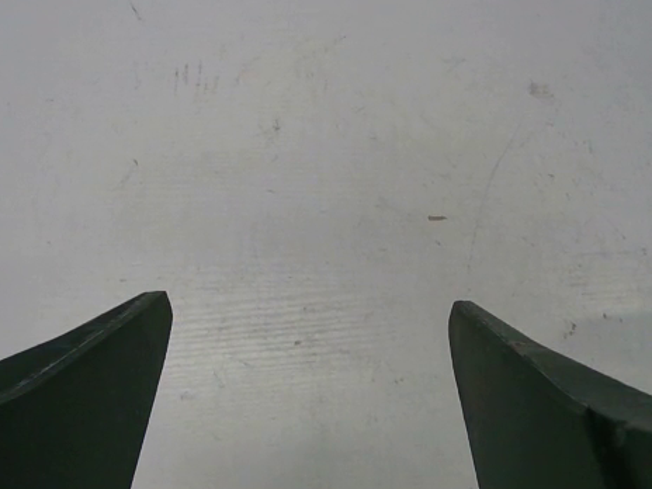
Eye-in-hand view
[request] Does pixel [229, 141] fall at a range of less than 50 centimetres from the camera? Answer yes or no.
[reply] yes
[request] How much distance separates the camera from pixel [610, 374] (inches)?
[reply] 13.9
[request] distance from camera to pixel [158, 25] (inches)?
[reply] 15.3
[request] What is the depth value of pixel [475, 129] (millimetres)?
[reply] 389
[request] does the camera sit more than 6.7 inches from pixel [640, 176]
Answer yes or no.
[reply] yes
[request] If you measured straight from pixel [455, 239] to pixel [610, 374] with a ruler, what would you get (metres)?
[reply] 0.131
